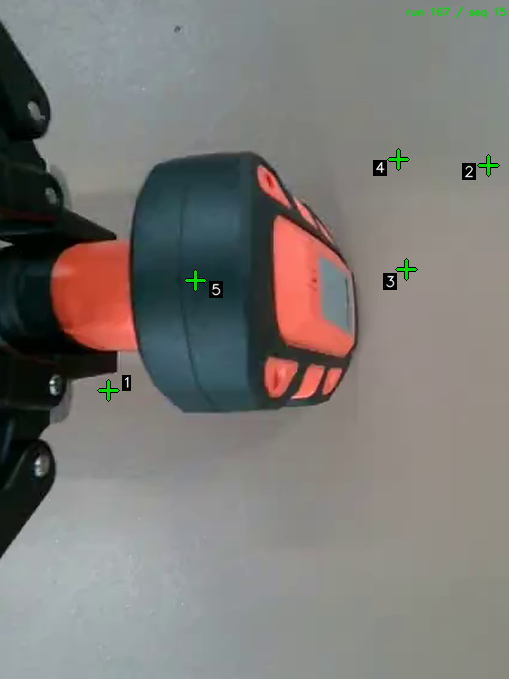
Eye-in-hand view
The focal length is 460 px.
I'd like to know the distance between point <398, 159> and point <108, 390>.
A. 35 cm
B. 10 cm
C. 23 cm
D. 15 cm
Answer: D
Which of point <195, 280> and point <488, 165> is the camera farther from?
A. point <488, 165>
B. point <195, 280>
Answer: A
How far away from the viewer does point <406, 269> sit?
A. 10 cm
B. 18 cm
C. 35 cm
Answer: B
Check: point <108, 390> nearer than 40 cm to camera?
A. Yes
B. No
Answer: A
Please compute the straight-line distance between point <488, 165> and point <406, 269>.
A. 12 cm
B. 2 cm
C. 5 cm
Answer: C
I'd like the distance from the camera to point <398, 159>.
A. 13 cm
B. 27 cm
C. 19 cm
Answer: C
